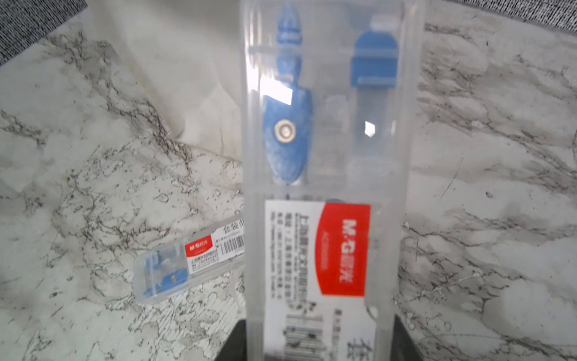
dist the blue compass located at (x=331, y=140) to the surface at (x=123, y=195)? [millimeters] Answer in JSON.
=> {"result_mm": 320}
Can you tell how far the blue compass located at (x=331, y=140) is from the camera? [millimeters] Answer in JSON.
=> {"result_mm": 58}
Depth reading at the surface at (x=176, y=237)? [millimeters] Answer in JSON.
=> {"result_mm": 290}
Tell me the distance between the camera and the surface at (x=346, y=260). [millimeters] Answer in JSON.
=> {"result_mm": 60}
